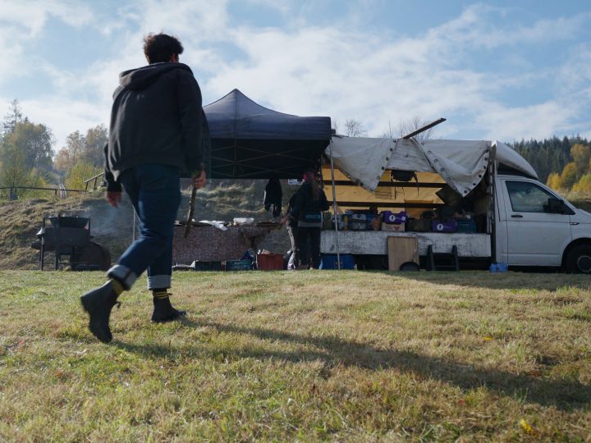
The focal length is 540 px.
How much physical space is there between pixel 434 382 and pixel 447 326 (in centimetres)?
124

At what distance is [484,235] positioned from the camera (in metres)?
10.0

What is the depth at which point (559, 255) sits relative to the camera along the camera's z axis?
9894 millimetres

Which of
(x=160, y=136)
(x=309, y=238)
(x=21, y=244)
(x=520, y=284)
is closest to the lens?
(x=160, y=136)

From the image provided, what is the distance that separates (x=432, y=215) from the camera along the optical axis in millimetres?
10592

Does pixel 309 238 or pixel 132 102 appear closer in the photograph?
pixel 132 102

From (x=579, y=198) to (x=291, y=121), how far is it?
1979 cm

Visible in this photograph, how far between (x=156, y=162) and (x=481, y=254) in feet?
26.1

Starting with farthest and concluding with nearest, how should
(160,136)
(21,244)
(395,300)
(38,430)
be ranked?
(21,244), (395,300), (160,136), (38,430)

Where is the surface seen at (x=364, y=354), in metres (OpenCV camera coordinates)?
(0.35, 0.67, 2.73)

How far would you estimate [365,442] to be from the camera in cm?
171

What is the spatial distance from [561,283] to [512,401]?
4.60m

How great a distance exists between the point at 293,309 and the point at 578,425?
2.54 metres

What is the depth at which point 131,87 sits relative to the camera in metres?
3.49

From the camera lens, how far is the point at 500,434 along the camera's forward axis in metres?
1.77

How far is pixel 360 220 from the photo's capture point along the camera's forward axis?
33.4 feet

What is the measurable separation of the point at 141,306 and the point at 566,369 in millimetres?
3030

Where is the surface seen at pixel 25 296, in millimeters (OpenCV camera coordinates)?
(-2679, 746, 5355)

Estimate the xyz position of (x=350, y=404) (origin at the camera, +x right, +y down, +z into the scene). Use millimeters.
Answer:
(204, 682, 2030)

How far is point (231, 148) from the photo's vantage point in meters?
10.5

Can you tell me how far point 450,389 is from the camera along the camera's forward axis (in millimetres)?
2181

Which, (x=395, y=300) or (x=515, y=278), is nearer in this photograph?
(x=395, y=300)

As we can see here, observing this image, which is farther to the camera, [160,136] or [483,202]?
[483,202]
